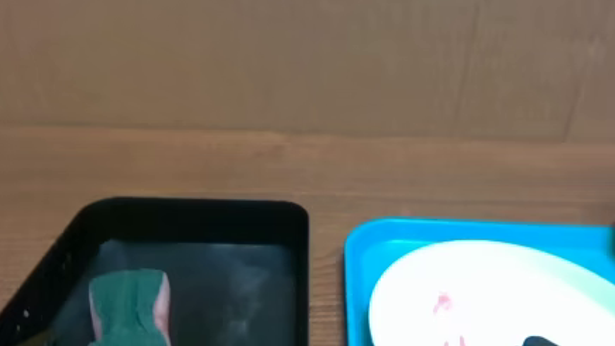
- Let me know whether point 390,218 is farther from the camera than 19 cm.
1: Yes
2: No
- 1
- Let me know whether point 559,41 is farther from the camera than 100 cm.
1: No
2: Yes
- 1
- Let me know whether point 61,308 is farther from the camera than 80 cm.
1: No
2: Yes
- 1
- Let me know whether point 37,285 is farther from the camera than 60 cm.
1: Yes
2: No
- 2
